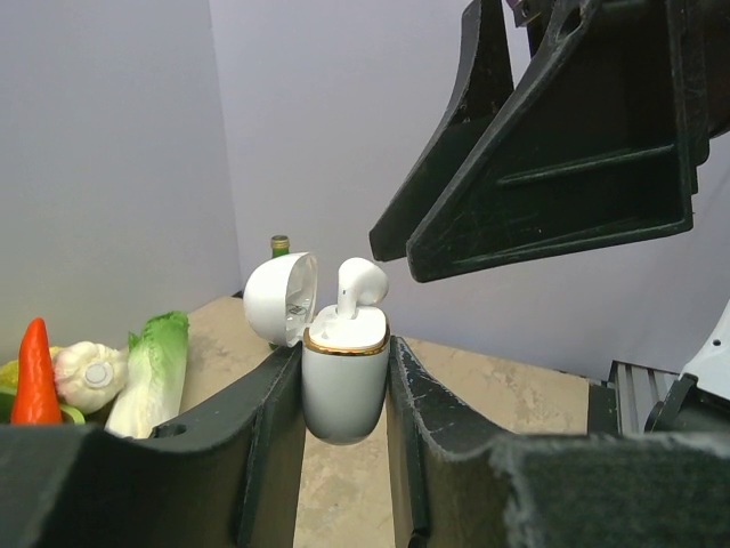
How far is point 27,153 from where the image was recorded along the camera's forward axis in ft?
1.836

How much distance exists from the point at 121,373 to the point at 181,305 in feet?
1.137

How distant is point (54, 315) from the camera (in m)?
0.619

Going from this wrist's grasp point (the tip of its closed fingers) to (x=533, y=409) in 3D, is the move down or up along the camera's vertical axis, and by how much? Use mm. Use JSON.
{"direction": "down", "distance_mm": 150}

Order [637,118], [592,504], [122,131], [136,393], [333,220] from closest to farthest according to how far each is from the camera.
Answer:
1. [592,504]
2. [637,118]
3. [136,393]
4. [122,131]
5. [333,220]

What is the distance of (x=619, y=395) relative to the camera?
2.007 ft

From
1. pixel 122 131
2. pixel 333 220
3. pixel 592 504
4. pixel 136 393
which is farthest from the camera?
pixel 333 220

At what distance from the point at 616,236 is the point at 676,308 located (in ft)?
1.996

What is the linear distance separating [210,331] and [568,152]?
746 mm

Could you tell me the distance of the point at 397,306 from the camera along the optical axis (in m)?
0.818

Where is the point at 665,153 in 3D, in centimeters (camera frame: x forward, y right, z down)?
(12.2, 8.2, -3.5)

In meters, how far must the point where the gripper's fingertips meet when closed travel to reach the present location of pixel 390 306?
0.678

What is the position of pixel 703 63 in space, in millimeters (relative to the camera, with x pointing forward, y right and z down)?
(125, 94, -61)

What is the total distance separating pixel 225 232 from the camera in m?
0.903

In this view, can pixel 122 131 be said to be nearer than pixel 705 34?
No

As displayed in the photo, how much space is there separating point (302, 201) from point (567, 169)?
0.739 m

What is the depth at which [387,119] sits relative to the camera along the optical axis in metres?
0.708

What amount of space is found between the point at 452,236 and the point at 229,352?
25.73 inches

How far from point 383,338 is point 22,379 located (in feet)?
1.622

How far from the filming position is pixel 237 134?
847 mm

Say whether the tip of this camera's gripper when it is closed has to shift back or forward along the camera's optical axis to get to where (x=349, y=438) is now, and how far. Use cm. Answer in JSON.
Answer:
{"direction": "back", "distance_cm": 3.7}

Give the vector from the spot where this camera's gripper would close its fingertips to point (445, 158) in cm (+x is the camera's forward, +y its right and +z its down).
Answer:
(3.8, 3.9, -7.4)

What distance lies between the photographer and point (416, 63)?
0.658m

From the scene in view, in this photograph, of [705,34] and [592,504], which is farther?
[705,34]

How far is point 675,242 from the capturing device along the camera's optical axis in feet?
1.944

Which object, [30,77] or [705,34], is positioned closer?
[705,34]

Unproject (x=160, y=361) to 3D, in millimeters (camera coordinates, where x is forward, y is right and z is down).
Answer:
(560, -269, 106)
